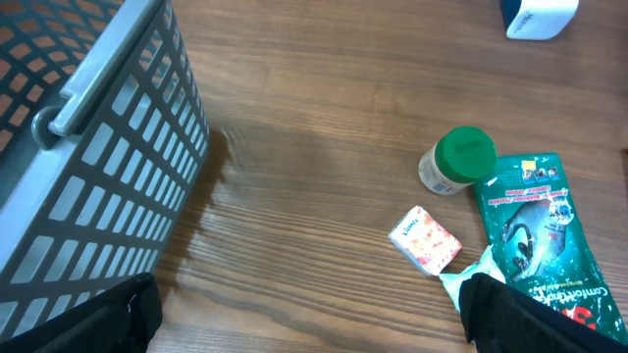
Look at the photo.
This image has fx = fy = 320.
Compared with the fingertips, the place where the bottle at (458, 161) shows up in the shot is higher.
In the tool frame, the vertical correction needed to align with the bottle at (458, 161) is 3 inches down.
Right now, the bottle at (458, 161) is 13 inches from the gripper tips.
